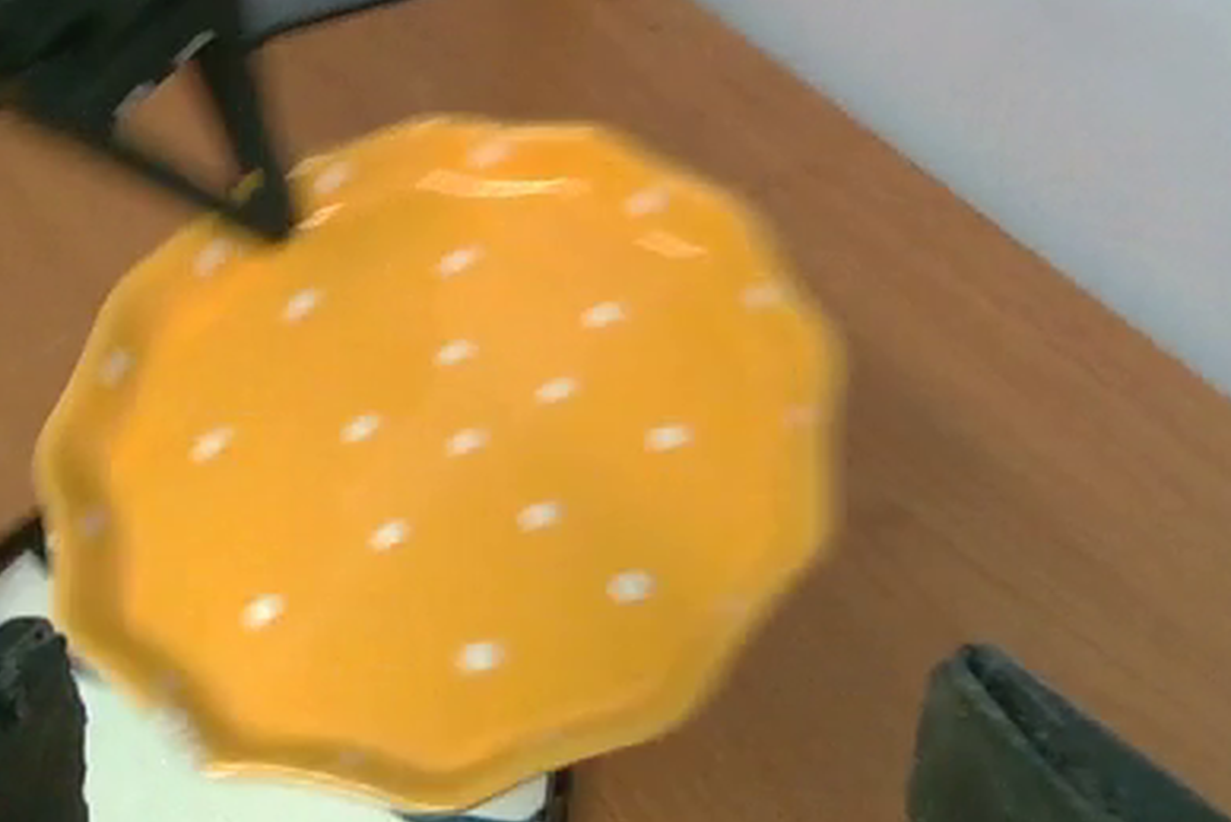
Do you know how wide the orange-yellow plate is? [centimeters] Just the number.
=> 19.0
